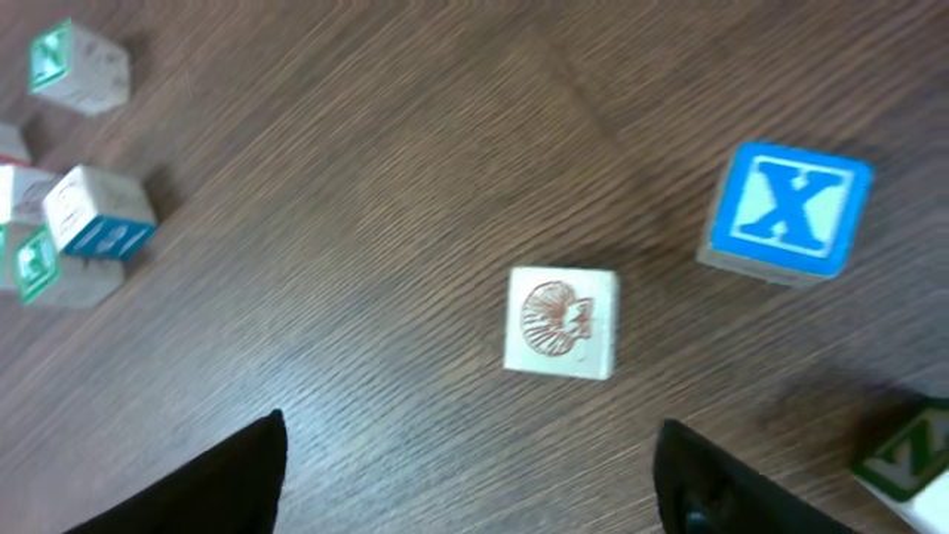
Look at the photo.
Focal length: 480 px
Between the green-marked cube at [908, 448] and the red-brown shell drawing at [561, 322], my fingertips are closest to the red-brown shell drawing.
